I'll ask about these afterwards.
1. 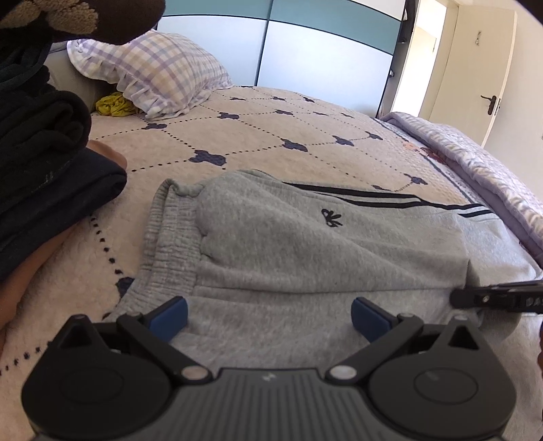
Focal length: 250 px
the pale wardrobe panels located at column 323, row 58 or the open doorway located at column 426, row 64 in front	The pale wardrobe panels
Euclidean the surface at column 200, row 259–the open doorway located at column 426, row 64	305 centimeters
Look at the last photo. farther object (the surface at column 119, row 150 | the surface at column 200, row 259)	The surface at column 119, row 150
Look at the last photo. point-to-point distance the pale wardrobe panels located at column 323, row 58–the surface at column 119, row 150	150 centimeters
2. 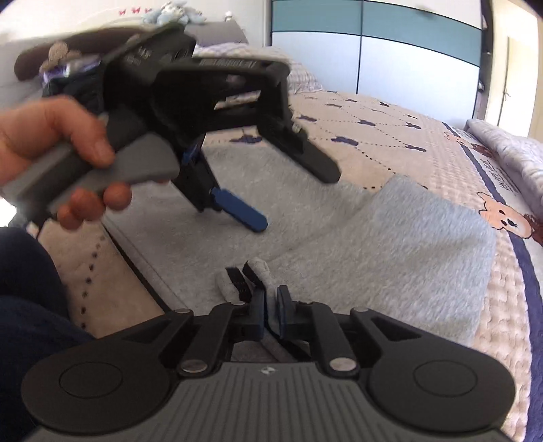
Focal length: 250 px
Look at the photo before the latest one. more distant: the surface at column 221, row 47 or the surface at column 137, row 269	The surface at column 221, row 47
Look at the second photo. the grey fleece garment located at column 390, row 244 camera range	18 centimeters
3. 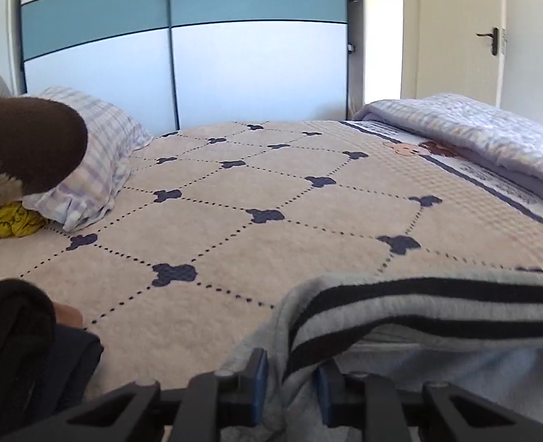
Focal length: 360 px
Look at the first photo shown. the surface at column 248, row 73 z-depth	138 centimeters
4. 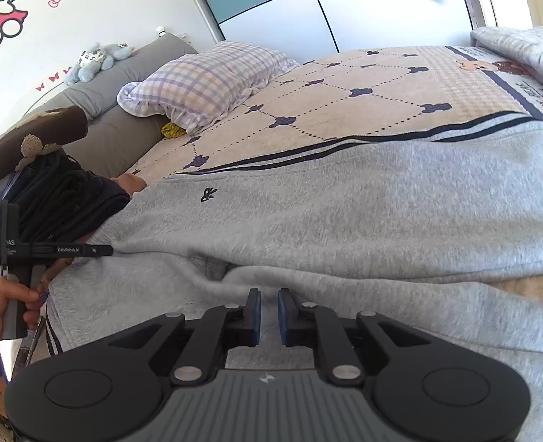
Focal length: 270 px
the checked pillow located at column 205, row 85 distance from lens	77 centimeters
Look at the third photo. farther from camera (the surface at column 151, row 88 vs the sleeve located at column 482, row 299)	The surface at column 151, row 88
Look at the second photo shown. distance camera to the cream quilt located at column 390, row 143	54 centimeters
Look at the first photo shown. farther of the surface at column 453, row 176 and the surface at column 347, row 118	The surface at column 347, row 118
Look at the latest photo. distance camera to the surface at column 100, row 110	77 centimeters
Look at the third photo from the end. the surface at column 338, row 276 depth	16 centimeters
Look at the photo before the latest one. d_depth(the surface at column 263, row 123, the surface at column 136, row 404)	121 centimeters
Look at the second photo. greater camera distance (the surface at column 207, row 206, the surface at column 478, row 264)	The surface at column 207, row 206
